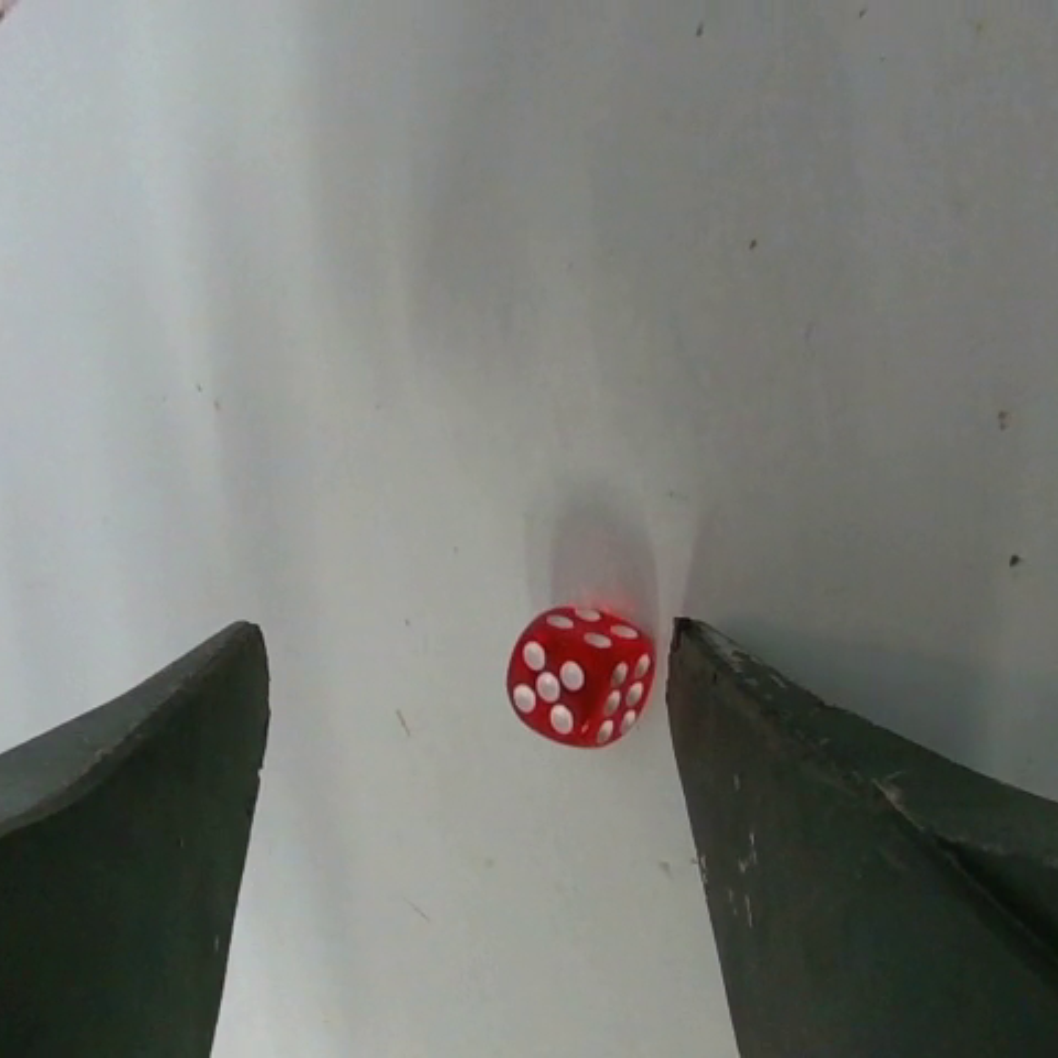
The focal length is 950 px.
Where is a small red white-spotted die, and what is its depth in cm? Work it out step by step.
Location: (583, 671)
Edges: (558, 742), (602, 610)
Apparent size = sqrt((602 - 558)^2 + (742 - 610)^2) = 139 px
Physical size ≈ 2.2 cm
Distance from the camera = focal length * physical size / apparent size = 950 * 2.2 / 139 = 15.0 cm
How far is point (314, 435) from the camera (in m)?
0.209
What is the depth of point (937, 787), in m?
0.082
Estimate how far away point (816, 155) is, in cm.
13.1
